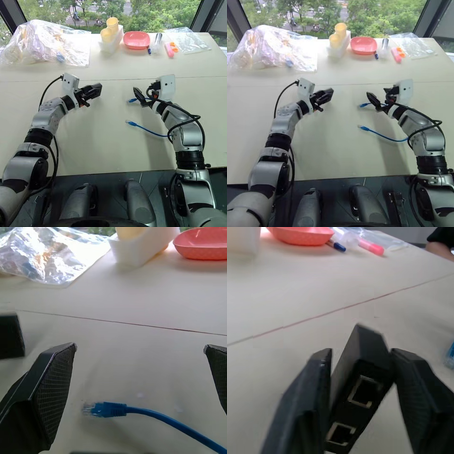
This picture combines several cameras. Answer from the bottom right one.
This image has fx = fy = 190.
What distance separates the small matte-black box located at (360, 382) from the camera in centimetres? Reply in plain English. It's 8.2 centimetres away.
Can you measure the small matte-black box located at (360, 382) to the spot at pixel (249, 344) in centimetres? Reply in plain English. My estimate is 12.4 centimetres.
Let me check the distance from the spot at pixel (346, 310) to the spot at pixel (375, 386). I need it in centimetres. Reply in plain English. Looks like 16.7 centimetres.
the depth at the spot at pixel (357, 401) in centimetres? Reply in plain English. The spot at pixel (357, 401) sits about 8.7 centimetres away.
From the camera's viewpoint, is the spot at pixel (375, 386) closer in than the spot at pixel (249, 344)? Yep
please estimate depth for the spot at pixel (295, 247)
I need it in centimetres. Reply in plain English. The depth is 39.8 centimetres.
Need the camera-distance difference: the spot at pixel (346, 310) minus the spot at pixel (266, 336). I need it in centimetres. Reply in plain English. The gap is 6.0 centimetres.
